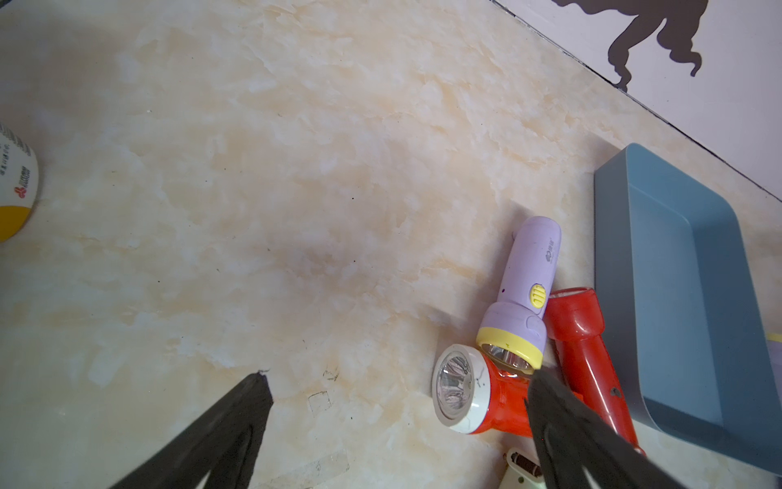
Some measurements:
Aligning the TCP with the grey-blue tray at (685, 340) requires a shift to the right.
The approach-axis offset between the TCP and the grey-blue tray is 146 mm.
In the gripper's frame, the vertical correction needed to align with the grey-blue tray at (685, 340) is 132 mm down.
